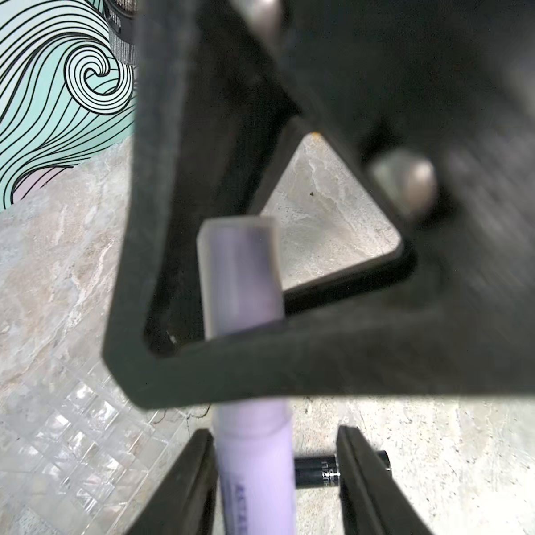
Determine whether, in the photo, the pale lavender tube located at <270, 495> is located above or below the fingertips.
Below.
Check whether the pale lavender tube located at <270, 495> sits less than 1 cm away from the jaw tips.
No.
